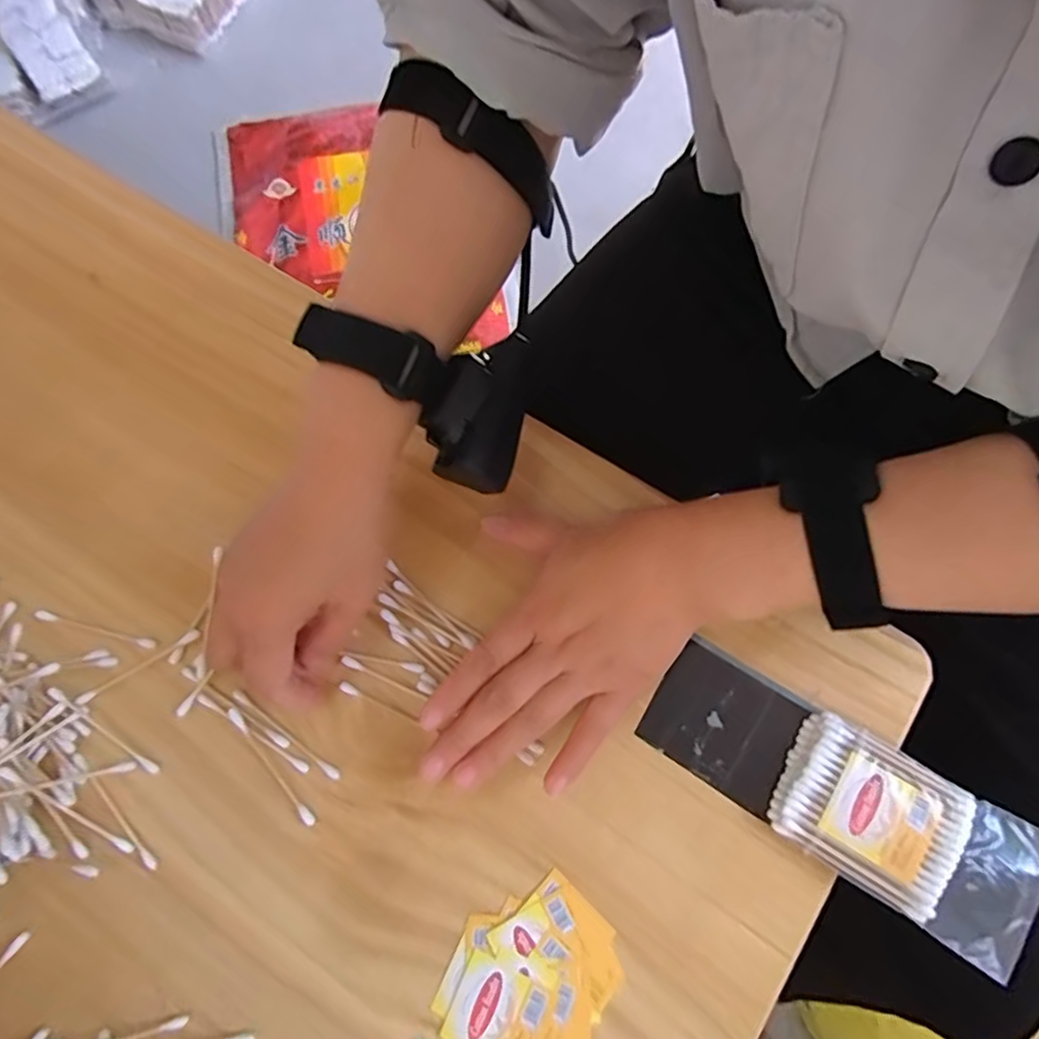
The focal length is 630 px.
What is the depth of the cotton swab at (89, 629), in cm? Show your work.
Edges: (32, 613), (157, 646)
Actual size ≈ 6.9 cm
Size in the image = √((157 − 32)² + (646 − 613)²) = 129 px
Depth = focal length × actual size ÷ size in the image = 630 × 6.9 ÷ 129 = 33.7 cm
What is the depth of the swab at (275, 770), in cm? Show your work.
Edges: (228, 712), (314, 825)
Actual size ≈ 7.2 cm
Size in the image = √((314 − 228)² + (825 − 712)²) = 142 px
Depth = focal length × actual size ÷ size in the image = 630 × 7.2 ÷ 142 = 31.9 cm
